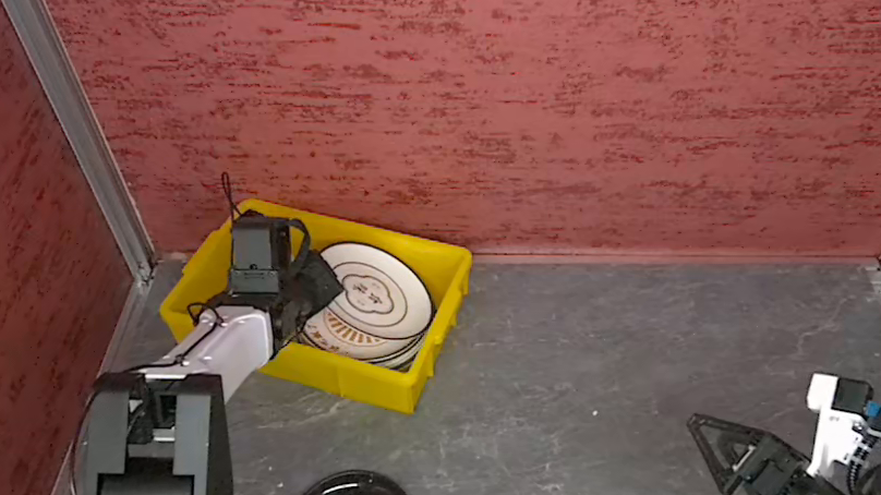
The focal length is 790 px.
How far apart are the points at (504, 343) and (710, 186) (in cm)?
38.8
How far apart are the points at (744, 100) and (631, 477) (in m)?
0.525
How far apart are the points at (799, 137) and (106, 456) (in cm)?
97.4
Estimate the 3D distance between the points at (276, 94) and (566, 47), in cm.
38.8
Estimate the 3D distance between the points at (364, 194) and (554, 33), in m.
0.376
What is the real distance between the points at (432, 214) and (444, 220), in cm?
2.5
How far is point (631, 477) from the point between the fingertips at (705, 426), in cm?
27.2
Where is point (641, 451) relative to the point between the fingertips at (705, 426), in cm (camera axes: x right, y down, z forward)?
-0.7, 6.4, 27.3
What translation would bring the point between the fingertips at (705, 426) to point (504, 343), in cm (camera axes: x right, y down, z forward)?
-18.3, -7.4, 38.8
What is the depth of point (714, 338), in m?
1.160
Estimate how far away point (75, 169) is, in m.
1.106
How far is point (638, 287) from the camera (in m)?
1.221
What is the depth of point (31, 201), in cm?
99.0
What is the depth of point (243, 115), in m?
1.078
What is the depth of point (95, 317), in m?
1.152
